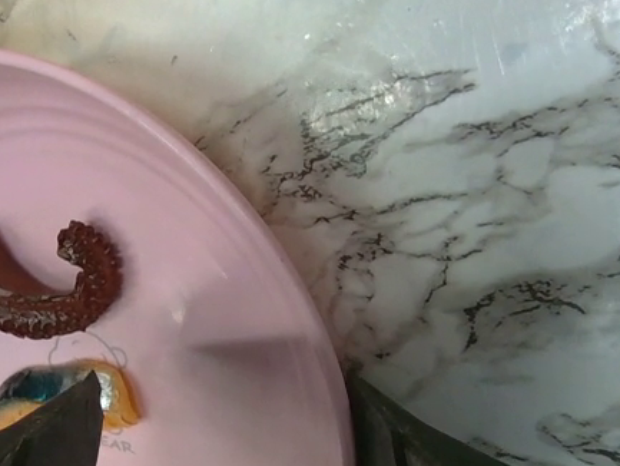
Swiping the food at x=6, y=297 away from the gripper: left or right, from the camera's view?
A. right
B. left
B
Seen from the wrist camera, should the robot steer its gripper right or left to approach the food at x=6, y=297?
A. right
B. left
B
